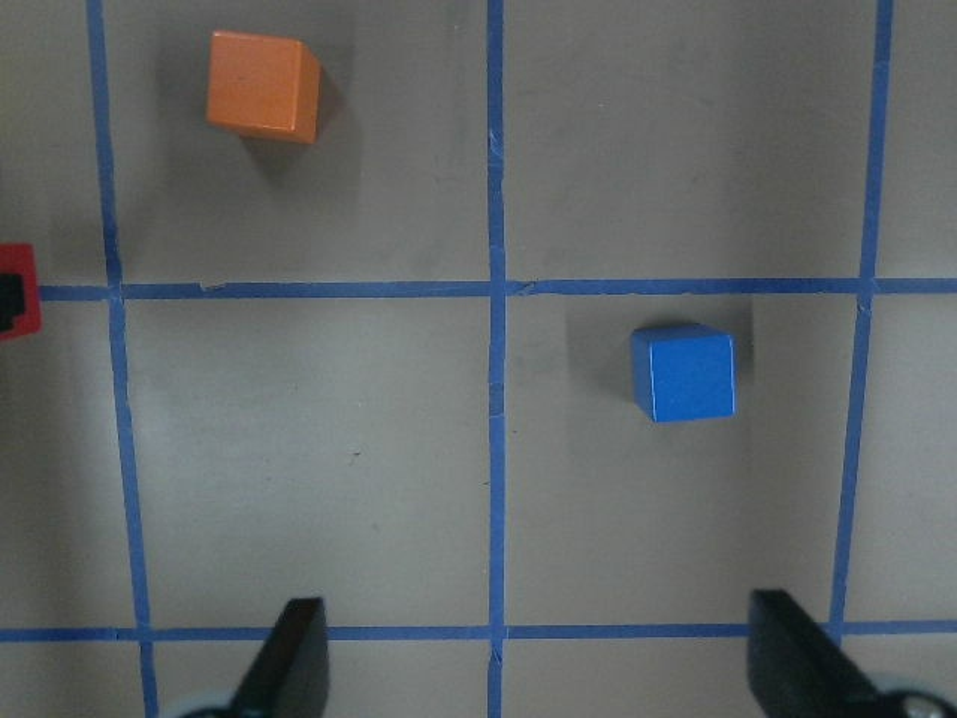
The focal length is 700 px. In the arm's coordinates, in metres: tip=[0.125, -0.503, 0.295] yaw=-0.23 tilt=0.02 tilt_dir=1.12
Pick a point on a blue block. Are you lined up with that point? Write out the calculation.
Blue block: pixel (682, 365)
Spot straight below the gripper: (499, 404)
Error right in the image ~ 0.105 m
Error up in the image ~ 0.028 m
Image right, in the arm's axes = (cos(yaw), sin(yaw)) = (cos(-0.23), sin(-0.23)) = (0.974, -0.228)
Image up, in the arm's axes = (-sin(yaw), cos(yaw)) = (0.228, 0.974)
Move = error right * image right + error up * image up = 0.105 * (0.974, -0.228) + 0.028 * (0.228, 0.974) = (0.109, 0.003) m
Goal = tip + move = (0.125, -0.503) + (0.109, 0.003) = (0.234, -0.500) m
Distance to move = sqrt(0.109**2 + 0.003**2) = 0.109 m
Lined up (within 0.02 m)? 0.109 >= 0.02, so no
